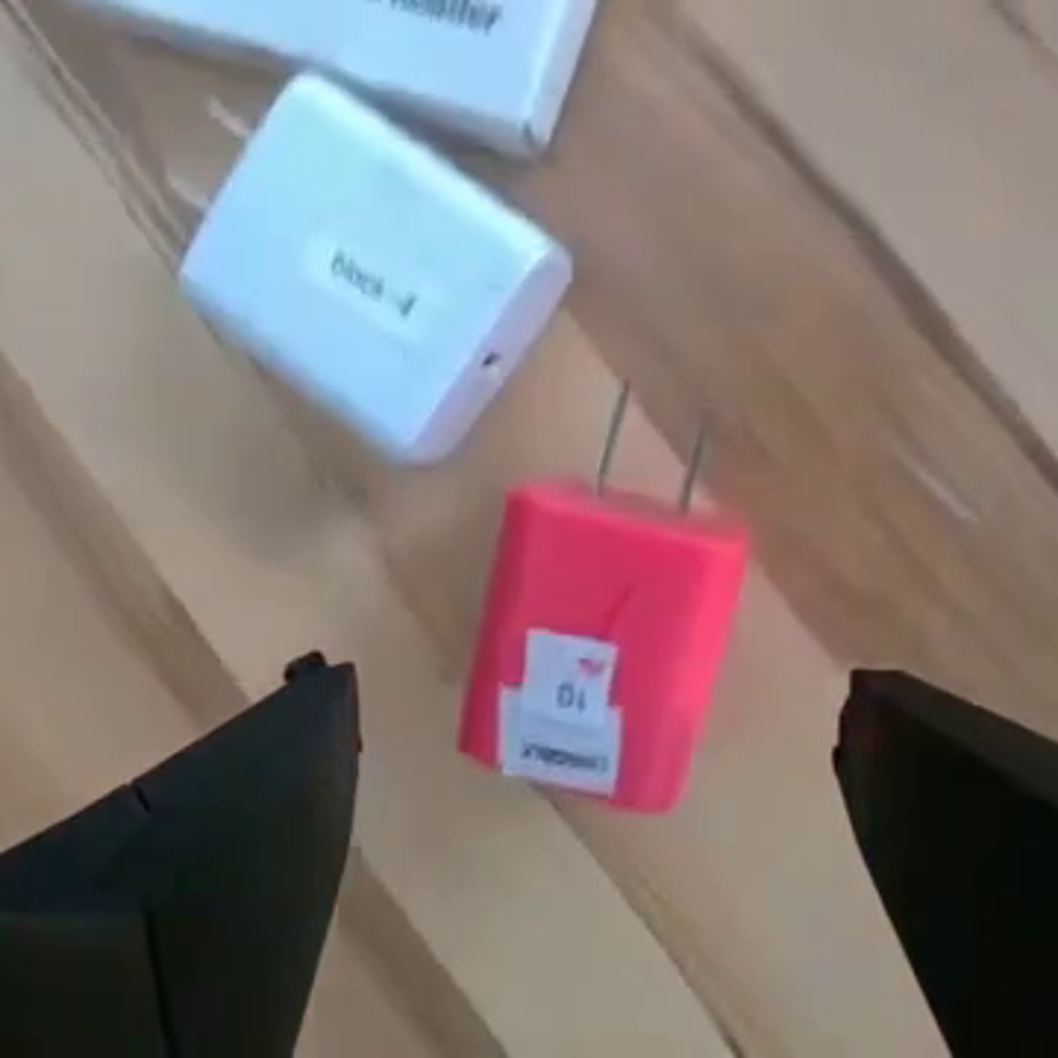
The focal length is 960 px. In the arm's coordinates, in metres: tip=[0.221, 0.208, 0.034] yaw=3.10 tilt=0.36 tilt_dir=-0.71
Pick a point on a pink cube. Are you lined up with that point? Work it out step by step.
Pink cube: pixel (624, 648)
Going straight down, the gripper lands at: (632, 661)
Error right in the picture: about -0.001 m
Error up in the picture: about 0.001 m
Picture right, in the arm's axes = (cos(yaw), sin(yaw)) = (cos(3.10), sin(3.10)) = (-0.999, 0.042)
Picture up, in the arm's axes = (-sin(yaw), cos(yaw)) = (-0.042, -0.999)
Move = error right * picture right + error up * picture up = -0.001 * (-0.999, 0.042) + 0.001 * (-0.042, -0.999) = (0.001, -0.001) m
Goal = tip + move = (0.221, 0.208) + (0.001, -0.001) = (0.222, 0.207) m
Length of the move = sqrt(0.001^2 + (-0.001)^2) = 0.001 m
Lined up (within 0.02 m)? 0.001 < 0.02, so yes
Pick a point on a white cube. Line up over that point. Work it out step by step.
White cube: pixel (371, 265)
Going straight down, the gripper lands at: (632, 661)
Error right in the picture: about -0.037 m
Error up in the picture: about 0.051 m
Picture right, in the arm's axes = (cos(yaw), sin(yaw)) = (cos(3.10), sin(3.10)) = (-0.999, 0.042)
Picture up, in the arm's axes = (-sin(yaw), cos(yaw)) = (-0.042, -0.999)
Move = error right * picture right + error up * picture up = -0.037 * (-0.999, 0.042) + 0.051 * (-0.042, -0.999) = (0.035, -0.053) m
Goal = tip + move = (0.221, 0.208) + (0.035, -0.053) = (0.256, 0.155) m
Length of the move = sqrt(0.035^2 + (-0.053)^2) = 0.064 m
Lined up before moving (within 0.02 m)? 0.064 >= 0.02, so no
